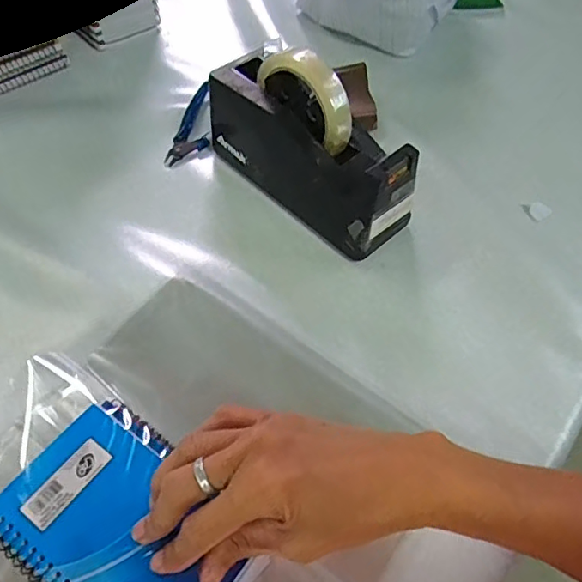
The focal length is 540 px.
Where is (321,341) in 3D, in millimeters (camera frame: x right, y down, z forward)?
(24, 40, 427)

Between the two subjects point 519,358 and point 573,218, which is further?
point 573,218

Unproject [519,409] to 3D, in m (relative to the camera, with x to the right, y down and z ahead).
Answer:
(0.172, 0.089, 0.406)

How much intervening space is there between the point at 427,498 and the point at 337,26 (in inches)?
24.63

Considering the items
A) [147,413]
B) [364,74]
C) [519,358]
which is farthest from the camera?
[364,74]

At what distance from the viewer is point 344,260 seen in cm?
47.9

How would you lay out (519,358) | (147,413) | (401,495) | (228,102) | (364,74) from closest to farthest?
(401,495) → (147,413) → (519,358) → (228,102) → (364,74)

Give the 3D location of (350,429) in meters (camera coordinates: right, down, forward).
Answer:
(0.031, 0.071, 0.278)

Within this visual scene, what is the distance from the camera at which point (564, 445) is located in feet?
1.286

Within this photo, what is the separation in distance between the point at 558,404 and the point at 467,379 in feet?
0.222

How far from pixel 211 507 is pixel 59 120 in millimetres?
485

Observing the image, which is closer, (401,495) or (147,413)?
(401,495)

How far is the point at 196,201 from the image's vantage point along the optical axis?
0.517 metres

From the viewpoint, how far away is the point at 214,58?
2.090ft

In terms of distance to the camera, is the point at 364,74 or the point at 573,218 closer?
the point at 573,218

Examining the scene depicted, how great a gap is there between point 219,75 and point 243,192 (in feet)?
0.356

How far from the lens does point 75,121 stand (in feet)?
1.916

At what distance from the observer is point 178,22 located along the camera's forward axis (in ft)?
2.273

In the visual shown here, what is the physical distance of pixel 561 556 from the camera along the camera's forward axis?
27.9 cm

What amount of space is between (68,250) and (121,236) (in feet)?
0.150

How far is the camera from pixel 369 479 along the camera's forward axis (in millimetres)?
253

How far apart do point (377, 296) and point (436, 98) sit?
0.301m

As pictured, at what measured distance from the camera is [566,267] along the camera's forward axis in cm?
50.3
